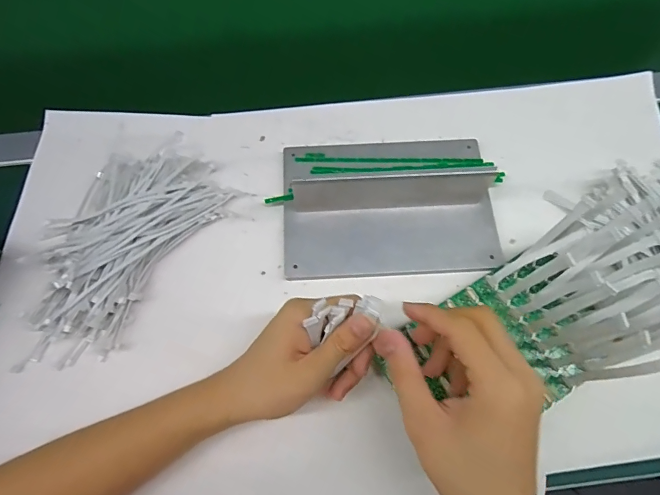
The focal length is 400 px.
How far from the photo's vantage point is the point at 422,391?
9.76 inches

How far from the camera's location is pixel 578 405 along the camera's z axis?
0.351 meters

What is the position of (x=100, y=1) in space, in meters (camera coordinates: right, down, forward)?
(-0.540, -0.578, 0.945)

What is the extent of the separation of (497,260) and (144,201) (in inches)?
12.96

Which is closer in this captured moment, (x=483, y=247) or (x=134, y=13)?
(x=483, y=247)

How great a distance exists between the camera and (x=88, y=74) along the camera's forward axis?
3.458 feet

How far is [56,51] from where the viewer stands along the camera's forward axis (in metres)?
0.960

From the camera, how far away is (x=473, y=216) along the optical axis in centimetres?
38.4

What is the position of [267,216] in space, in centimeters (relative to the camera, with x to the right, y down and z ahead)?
(-6.0, -3.0, 38.7)

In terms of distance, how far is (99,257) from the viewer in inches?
13.46

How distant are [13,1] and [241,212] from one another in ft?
2.766

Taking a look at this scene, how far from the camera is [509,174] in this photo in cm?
41.3

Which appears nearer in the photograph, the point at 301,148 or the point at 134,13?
the point at 301,148

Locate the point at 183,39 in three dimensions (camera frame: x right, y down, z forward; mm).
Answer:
(-396, -561, 1084)

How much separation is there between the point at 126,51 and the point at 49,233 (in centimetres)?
92.4

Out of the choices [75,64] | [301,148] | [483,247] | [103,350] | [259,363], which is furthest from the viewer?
[75,64]

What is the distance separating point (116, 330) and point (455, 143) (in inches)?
14.49

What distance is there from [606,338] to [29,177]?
54.3cm

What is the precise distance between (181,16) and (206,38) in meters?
0.082

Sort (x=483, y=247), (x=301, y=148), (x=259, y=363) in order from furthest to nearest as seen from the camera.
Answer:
(x=301, y=148) > (x=483, y=247) > (x=259, y=363)

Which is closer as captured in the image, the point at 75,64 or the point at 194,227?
the point at 194,227

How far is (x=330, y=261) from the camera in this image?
0.370m

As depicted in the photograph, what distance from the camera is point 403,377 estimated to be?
253 mm
